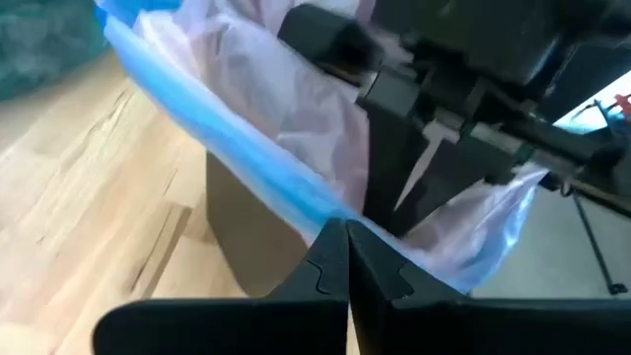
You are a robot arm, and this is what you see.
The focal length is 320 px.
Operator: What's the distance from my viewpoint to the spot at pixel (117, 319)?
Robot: Approximately 1.3 in.
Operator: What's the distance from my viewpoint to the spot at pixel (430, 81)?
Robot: Approximately 5.2 in.
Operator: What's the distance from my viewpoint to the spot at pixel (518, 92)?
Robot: Approximately 4.8 in.
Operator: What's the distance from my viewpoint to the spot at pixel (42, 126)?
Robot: Approximately 12.7 in.
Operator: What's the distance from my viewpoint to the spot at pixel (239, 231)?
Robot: Approximately 12.5 in.
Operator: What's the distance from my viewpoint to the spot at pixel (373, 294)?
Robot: Approximately 2.7 in.
